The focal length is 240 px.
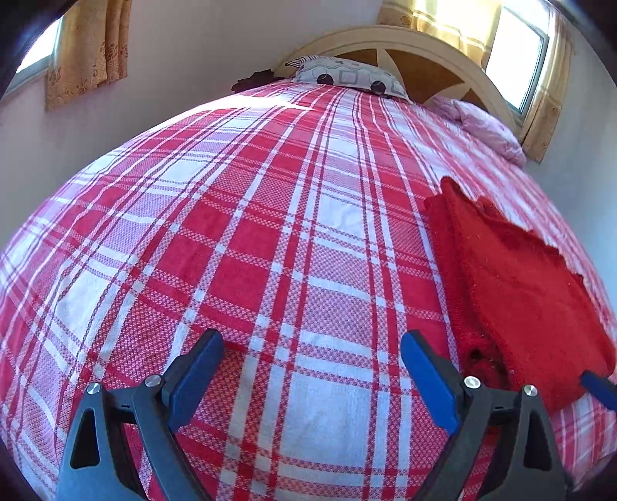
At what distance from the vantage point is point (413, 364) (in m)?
0.092

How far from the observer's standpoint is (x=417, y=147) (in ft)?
1.247

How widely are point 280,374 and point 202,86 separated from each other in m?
1.849

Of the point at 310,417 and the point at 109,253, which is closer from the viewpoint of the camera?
the point at 310,417

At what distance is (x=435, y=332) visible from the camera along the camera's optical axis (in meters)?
0.137

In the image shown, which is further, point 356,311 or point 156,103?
point 156,103

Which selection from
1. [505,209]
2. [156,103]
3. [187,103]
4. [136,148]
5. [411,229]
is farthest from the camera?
[187,103]

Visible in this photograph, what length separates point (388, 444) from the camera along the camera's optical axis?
8.8cm

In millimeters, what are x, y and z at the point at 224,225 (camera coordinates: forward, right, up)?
(162, -63, 28)

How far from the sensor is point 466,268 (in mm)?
149

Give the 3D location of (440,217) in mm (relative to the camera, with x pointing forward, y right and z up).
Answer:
(197, 123, 45)

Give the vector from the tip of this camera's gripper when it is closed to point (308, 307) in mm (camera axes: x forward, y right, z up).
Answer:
(4, -1, 10)

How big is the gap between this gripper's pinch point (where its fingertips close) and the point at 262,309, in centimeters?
2.8

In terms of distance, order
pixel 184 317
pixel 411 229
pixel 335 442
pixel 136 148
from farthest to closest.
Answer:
pixel 136 148
pixel 411 229
pixel 184 317
pixel 335 442

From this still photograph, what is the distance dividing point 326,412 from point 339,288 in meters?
0.075

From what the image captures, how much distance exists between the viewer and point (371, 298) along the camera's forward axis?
0.482 feet

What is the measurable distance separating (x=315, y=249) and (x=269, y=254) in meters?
0.033

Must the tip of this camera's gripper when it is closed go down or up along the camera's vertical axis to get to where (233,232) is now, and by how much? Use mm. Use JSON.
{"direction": "up", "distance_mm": 58}

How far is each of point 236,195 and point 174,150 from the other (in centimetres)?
14.1

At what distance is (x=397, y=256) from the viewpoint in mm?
179

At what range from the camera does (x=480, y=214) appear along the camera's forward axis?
0.710 ft

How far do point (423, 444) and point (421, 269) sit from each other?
129mm

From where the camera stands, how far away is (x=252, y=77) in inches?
45.45

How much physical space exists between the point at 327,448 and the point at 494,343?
11.1cm

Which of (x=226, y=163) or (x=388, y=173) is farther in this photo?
(x=388, y=173)

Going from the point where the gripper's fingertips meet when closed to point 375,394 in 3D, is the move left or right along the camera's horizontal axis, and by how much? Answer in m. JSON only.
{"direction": "right", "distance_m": 0.033}

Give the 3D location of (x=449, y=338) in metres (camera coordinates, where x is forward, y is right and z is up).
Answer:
(0.135, 0.093, -0.049)
